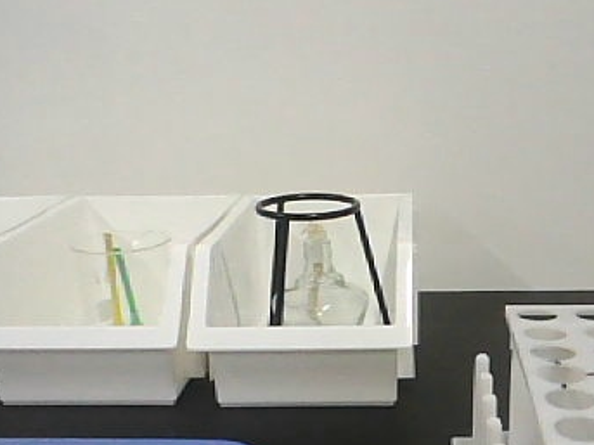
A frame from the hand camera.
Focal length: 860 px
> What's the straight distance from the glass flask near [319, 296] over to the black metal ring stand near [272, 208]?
Around 3.2 inches.
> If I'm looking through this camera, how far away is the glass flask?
Around 26.5 inches.
